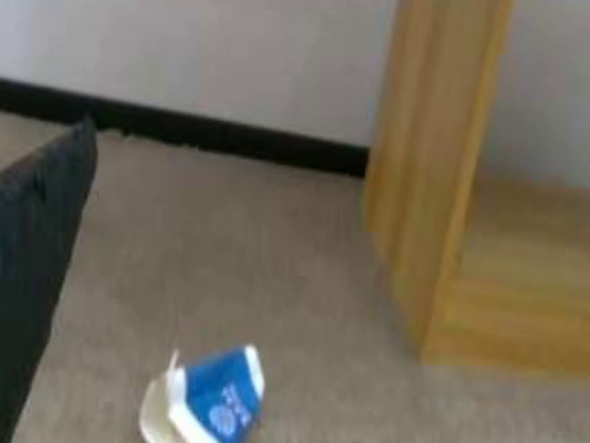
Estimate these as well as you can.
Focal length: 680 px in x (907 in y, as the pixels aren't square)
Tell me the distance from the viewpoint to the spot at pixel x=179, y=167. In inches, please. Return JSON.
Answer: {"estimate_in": 45.1}
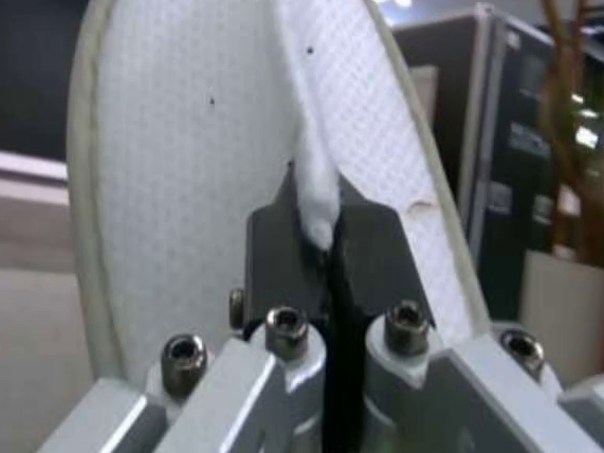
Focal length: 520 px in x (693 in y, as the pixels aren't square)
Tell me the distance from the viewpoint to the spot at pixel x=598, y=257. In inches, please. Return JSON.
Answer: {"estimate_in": 73.0}
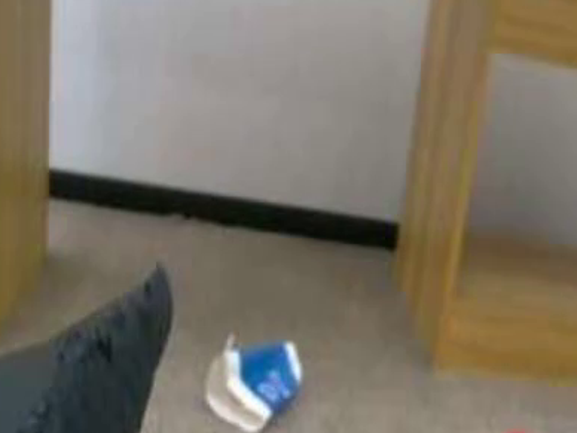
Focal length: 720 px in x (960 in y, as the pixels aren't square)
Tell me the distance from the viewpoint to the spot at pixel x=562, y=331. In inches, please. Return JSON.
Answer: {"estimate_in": 43.5}
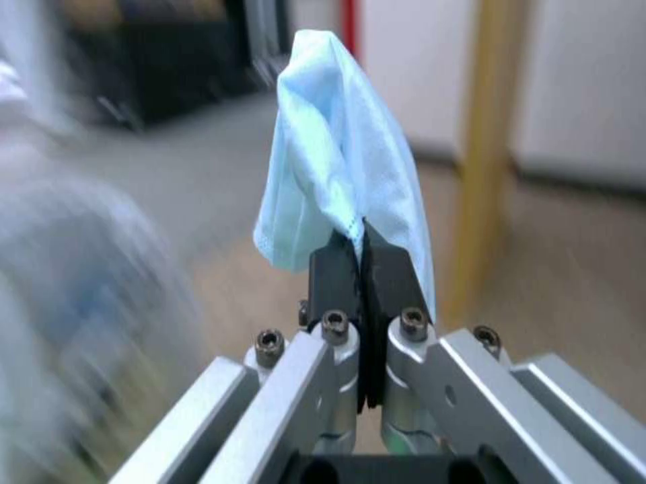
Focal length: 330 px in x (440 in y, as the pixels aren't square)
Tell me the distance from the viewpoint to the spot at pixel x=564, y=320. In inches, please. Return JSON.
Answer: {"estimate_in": 22.3}
